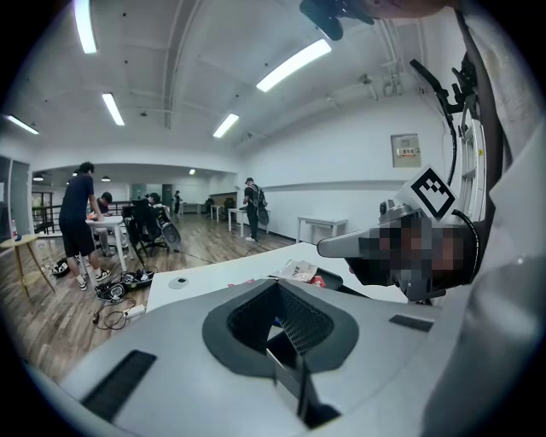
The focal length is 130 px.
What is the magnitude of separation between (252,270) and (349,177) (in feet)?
8.043

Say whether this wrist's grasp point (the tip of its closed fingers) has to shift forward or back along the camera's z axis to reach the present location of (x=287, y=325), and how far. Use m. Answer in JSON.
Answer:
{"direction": "back", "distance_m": 0.023}

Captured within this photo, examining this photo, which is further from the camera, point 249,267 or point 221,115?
point 221,115

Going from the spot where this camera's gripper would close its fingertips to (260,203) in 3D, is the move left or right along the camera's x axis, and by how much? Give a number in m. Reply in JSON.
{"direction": "left", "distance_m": 0.350}

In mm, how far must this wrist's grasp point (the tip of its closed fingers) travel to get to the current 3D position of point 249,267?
414

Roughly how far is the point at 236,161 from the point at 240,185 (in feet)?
3.076

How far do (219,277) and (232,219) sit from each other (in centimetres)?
518.2

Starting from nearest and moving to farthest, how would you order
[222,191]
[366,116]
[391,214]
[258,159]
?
[391,214], [366,116], [258,159], [222,191]

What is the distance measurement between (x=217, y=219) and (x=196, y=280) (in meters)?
5.556

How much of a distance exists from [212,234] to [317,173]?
3215 mm

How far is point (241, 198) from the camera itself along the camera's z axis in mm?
4881

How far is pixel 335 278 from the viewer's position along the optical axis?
0.290m

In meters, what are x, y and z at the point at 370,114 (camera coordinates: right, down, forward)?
(1.742, -1.874, 1.653)

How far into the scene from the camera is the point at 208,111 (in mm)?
2580

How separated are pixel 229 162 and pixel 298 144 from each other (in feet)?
9.034

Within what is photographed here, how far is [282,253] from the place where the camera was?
0.633 m

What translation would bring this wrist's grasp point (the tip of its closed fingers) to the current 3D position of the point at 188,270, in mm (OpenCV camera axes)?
(-331, 146, 296)

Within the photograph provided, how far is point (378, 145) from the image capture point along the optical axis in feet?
5.570

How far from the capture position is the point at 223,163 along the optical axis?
4.320m

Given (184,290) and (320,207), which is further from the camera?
(320,207)

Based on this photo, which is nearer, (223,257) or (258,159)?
(223,257)

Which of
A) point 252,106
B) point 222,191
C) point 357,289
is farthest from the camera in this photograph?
point 222,191

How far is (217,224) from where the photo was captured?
480.5cm

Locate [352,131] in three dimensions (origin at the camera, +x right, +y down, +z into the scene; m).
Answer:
(1.473, -1.641, 1.963)

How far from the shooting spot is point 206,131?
3436 mm

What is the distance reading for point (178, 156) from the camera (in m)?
3.256

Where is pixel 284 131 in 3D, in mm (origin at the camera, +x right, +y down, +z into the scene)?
(255, -2334, 3141)
